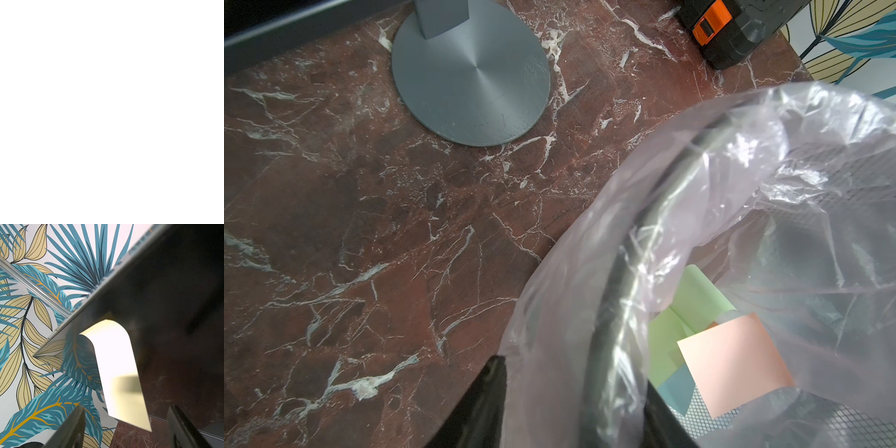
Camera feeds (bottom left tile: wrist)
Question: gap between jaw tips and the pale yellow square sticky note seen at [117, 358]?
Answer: 3.4 centimetres

